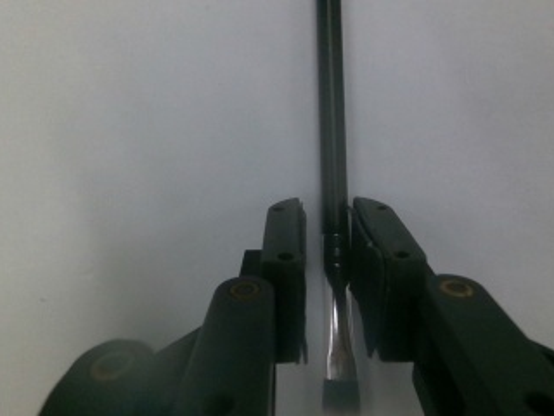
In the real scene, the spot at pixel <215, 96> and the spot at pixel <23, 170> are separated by 0.06 m, point to point.
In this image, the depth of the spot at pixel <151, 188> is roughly 0.12 m.
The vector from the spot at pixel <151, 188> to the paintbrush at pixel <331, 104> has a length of 0.06 m.
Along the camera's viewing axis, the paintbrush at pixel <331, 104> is 0.11 m out.
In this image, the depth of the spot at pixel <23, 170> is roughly 0.12 m.
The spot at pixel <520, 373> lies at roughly 0.05 m from the camera.
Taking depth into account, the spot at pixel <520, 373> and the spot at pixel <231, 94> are 0.10 m apart.
